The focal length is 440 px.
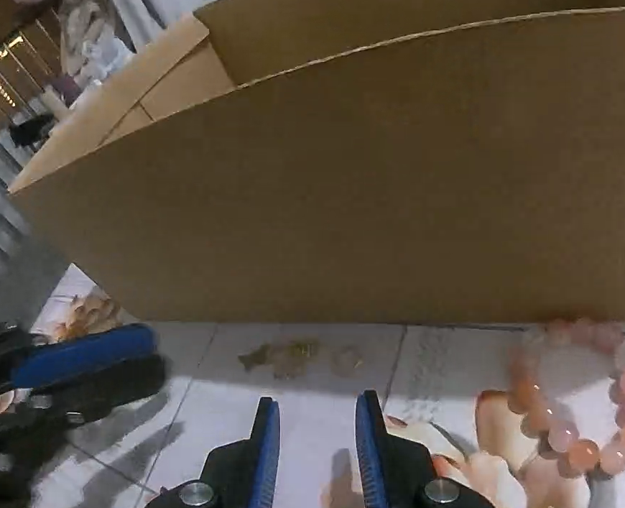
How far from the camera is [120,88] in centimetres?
25.4

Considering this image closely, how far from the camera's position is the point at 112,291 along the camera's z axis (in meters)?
0.233

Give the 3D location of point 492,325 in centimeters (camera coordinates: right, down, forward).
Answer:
(6.7, 2.5, 15.3)

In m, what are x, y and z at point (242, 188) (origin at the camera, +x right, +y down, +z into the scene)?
(-0.021, -0.020, 0.131)

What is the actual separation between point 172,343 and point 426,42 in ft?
0.662

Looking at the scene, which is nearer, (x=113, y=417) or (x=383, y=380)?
(x=383, y=380)

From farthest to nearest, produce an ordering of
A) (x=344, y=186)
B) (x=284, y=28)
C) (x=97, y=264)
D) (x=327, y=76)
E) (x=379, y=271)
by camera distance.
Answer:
(x=284, y=28), (x=97, y=264), (x=379, y=271), (x=344, y=186), (x=327, y=76)

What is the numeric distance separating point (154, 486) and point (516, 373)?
16.1 centimetres

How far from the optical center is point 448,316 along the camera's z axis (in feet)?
0.517

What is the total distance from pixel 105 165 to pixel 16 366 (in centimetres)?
9.0

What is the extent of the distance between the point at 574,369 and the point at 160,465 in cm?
17.8

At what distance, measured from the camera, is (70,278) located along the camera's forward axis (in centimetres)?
34.5

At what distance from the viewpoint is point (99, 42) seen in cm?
166.7

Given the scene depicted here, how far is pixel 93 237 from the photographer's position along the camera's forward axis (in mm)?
185

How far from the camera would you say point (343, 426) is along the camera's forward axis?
0.155 m

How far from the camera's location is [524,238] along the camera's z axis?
4.49 inches

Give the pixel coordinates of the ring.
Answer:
(349, 358)

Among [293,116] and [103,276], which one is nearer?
[293,116]
